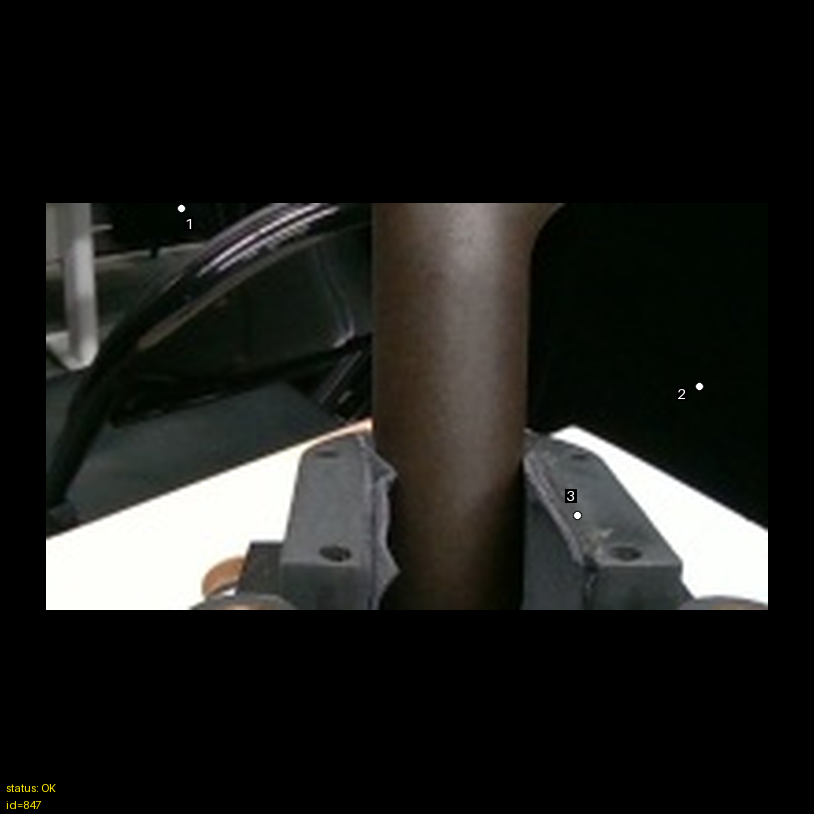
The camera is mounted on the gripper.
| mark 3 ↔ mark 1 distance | 241.0 cm. |
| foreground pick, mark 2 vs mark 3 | Mark 3. |
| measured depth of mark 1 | 233.6 cm. |
